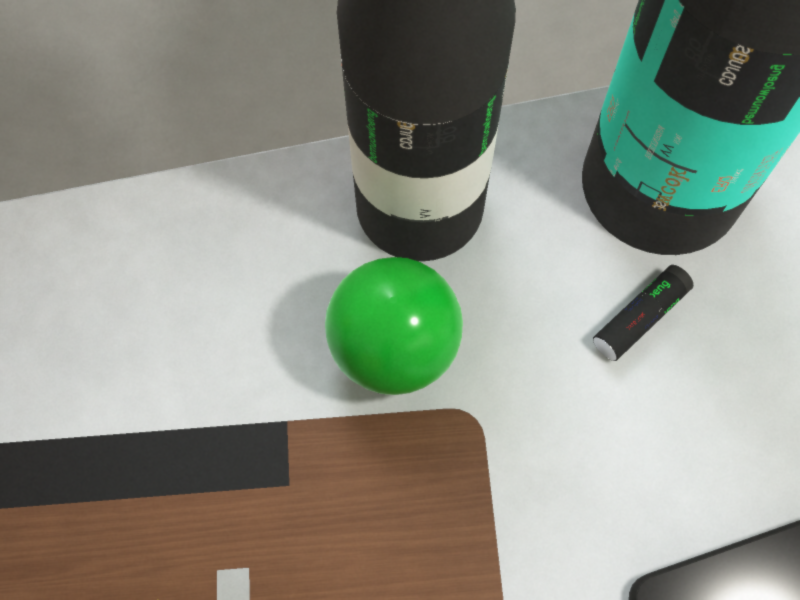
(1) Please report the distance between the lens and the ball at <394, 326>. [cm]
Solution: 36.8 cm
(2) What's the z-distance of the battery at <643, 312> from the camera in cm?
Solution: 41.3 cm
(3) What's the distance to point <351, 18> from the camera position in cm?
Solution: 30.9 cm
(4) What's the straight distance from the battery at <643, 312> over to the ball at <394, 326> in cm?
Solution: 11.6 cm
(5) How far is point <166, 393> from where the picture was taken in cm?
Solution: 41.5 cm
